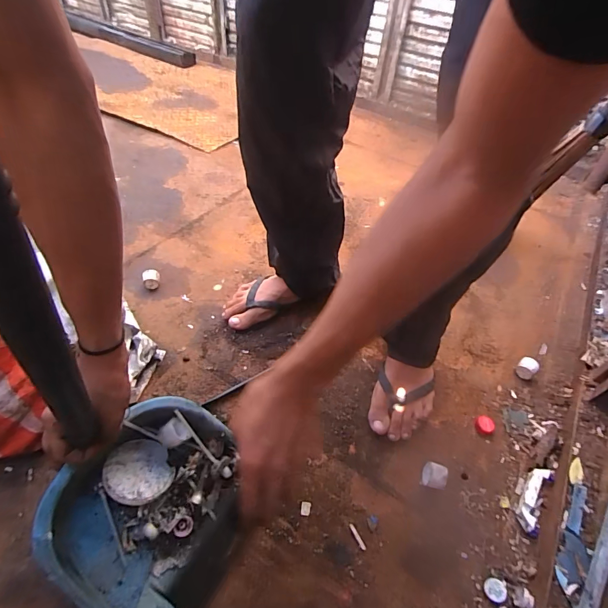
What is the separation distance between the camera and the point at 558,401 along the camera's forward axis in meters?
0.66

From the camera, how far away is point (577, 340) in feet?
2.55

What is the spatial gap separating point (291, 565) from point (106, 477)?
0.824ft

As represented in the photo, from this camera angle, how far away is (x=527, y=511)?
1.700 ft

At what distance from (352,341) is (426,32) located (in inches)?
53.65

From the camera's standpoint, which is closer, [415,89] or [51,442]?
[51,442]

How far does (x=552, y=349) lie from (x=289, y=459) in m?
0.66

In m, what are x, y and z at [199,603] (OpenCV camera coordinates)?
(-0.119, 0.338, 0.429)

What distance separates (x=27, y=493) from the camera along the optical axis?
0.50 metres

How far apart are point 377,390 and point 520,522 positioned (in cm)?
25.8

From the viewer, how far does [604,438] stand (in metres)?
0.57

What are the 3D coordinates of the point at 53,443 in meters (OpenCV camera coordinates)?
(-0.263, 0.146, 0.399)

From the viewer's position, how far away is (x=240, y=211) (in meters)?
1.04

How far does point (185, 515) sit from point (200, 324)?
1.188 ft

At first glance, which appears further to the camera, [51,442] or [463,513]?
[463,513]

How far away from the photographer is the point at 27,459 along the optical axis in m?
0.52

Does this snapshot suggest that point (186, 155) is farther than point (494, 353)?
Yes

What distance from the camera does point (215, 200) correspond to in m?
1.06

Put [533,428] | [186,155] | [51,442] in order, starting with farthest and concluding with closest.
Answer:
[186,155], [533,428], [51,442]

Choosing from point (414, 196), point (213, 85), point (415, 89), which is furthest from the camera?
point (213, 85)

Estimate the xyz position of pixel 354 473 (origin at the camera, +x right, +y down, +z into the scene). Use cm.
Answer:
(7.4, 24.9, 56.0)

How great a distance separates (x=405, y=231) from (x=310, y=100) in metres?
0.26

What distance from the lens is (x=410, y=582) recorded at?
470 millimetres
